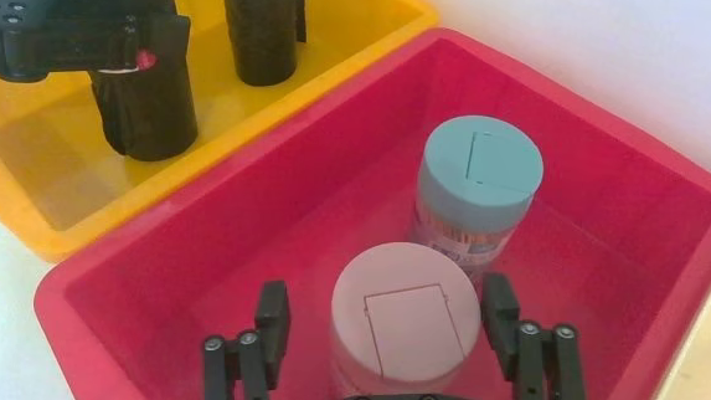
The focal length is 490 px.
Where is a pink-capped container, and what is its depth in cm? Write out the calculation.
Position in the image: (403, 338)
Opposite edges: (339, 277), (471, 348)
Size in the image = sqrt((471 - 339)**2 + (348 - 277)**2) = 150 px
Real size ~ 4.8 cm
Distance from the camera = focal length * real size / size in the image = 490 * 4.8 / 150 = 15.7 cm
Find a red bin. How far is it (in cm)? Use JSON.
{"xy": [612, 164], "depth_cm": 24.0}
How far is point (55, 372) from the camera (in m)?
0.218
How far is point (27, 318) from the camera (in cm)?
23.0
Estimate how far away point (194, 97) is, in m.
0.327
